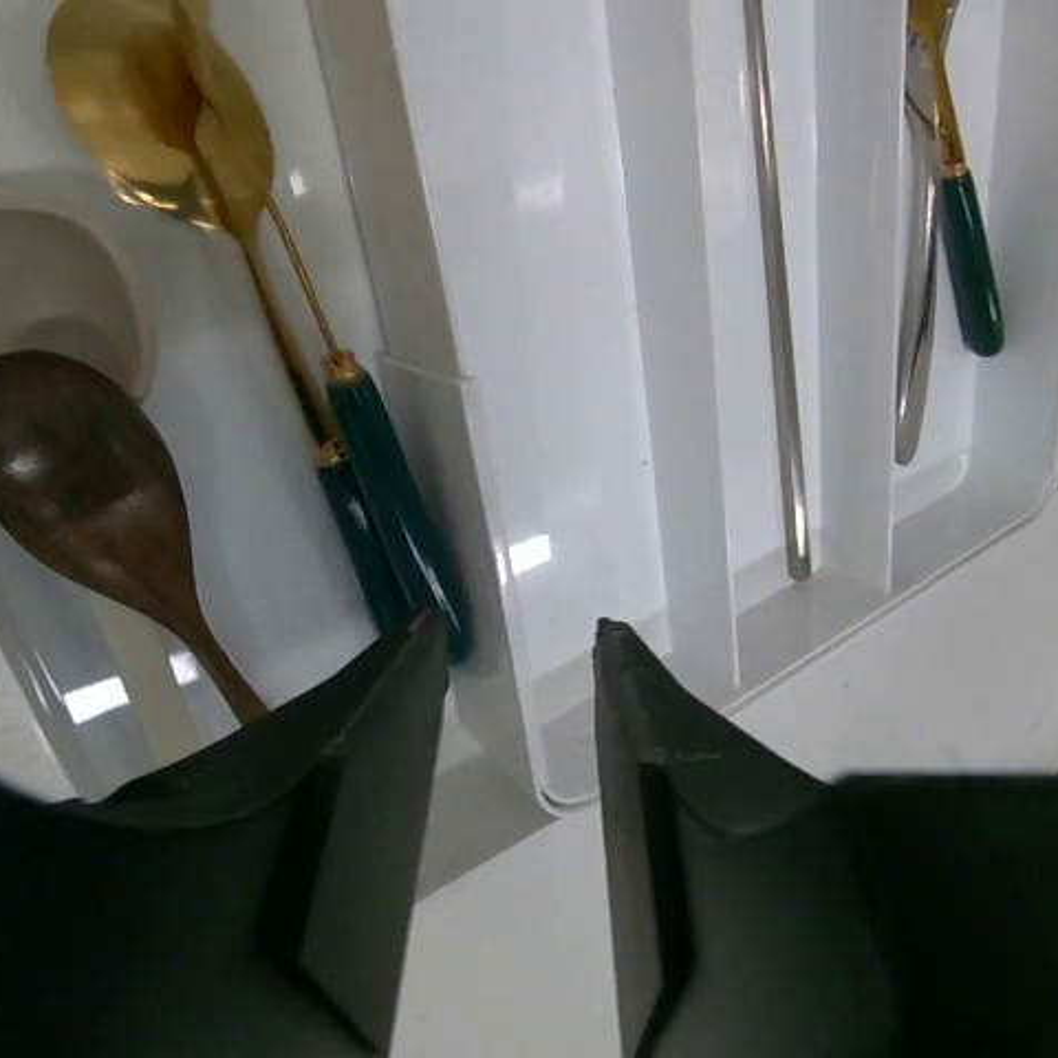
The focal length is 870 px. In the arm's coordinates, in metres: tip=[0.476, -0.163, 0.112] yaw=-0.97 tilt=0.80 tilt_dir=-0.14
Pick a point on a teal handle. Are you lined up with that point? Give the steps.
Teal handle: pixel (419, 556)
Spot straight below the gripper: (339, 517)
Error right in the image ≈ 0.015 m
Error up in the image ≈ -0.009 m
Image right, in the arm's axes = (cos(yaw), sin(yaw)) = (cos(-0.97), sin(-0.97)) = (0.565, -0.825)
Image up, in the arm's axes = (-sin(yaw), cos(yaw)) = (0.825, 0.565)
Move = error right · image right + error up · image up = 0.015 · (0.565, -0.825) + (-0.009) · (0.825, 0.565) = (0.001, -0.017) m
New position = tip + move = (0.476, -0.163) + (0.001, -0.017) = (0.477, -0.180) m
Distance to move = √(0.001² + (-0.017)²) = 0.017 m
Lined up (within 0.02 m)? 0.017 < 0.02, so yes
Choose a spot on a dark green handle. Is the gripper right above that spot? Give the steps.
Dark green handle: pixel (962, 225)
Spot straight below the gripper: (339, 517)
Error right in the image ≈ 0.246 m
Error up in the image ≈ 0.072 m
Image right, in the arm's axes = (cos(yaw), sin(yaw)) = (cos(-0.97), sin(-0.97)) = (0.565, -0.825)
Image up, in the arm's axes = (-sin(yaw), cos(yaw)) = (0.825, 0.565)
Move = error right · image right + error up · image up = 0.246 · (0.565, -0.825) + 0.072 · (0.825, 0.565) = (0.198, -0.162) m
New position = tip + move = (0.476, -0.163) + (0.198, -0.162) = (0.674, -0.325) m
Distance to move = √(0.198² + (-0.162)²) = 0.256 m
Lined up (within 0.02 m)? 0.256 ≥ 0.02, so no
